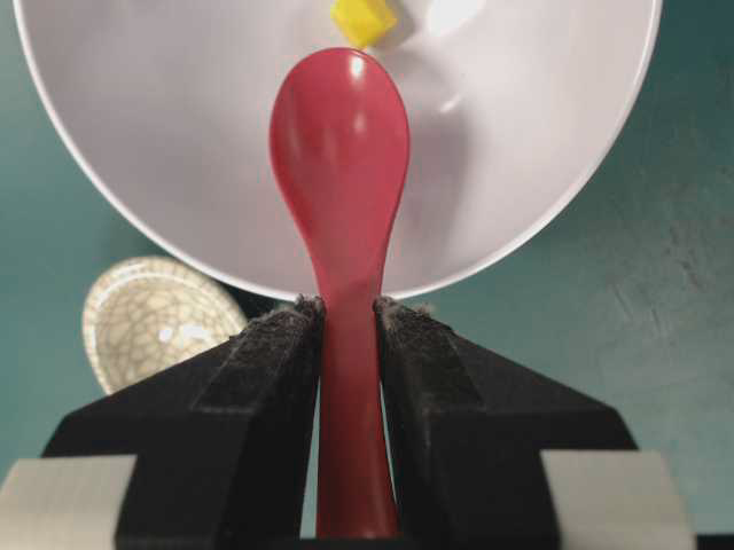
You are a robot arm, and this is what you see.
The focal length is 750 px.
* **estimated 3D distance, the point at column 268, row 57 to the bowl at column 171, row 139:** 4.0 centimetres
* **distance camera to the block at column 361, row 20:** 20.8 centimetres
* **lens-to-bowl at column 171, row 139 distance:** 20.7 centimetres
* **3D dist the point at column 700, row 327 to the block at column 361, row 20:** 15.6 centimetres
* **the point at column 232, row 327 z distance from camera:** 25.1 centimetres
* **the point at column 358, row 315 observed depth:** 16.3 centimetres
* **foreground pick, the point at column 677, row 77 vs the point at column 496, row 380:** the point at column 496, row 380
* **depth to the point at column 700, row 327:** 26.0 centimetres
